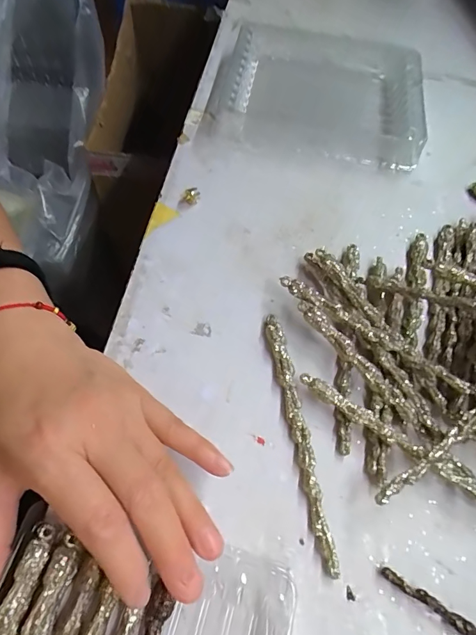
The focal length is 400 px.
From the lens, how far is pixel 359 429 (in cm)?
25.3

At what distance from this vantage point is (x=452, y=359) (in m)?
0.276

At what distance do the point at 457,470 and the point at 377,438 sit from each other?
4.7 cm

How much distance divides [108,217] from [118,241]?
47 mm

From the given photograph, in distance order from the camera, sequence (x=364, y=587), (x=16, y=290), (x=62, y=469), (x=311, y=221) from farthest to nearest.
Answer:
(x=311, y=221)
(x=16, y=290)
(x=364, y=587)
(x=62, y=469)

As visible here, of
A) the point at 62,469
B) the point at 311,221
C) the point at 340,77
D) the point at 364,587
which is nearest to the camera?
the point at 62,469

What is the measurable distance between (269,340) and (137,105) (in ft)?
2.867

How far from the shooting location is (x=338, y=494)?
23.7cm

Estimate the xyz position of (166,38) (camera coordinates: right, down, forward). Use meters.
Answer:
(-0.148, -0.571, 0.823)

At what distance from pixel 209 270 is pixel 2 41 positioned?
2.135 ft

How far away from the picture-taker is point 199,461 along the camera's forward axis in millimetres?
218

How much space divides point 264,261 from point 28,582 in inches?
9.48

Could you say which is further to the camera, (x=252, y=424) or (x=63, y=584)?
(x=252, y=424)

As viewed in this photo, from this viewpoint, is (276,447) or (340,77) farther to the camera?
(340,77)

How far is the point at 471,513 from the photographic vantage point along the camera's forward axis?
0.775 ft

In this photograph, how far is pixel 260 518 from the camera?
0.229 metres

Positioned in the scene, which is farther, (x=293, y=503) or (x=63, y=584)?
(x=293, y=503)

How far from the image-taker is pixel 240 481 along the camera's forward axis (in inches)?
9.36

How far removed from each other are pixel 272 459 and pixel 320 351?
0.265 ft

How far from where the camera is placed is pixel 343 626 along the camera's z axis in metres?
0.208

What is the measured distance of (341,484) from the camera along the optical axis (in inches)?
9.42

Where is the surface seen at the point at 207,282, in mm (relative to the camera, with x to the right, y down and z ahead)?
(-23, -26, 299)

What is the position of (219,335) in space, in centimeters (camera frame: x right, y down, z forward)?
(-1.3, 1.2, 27.9)
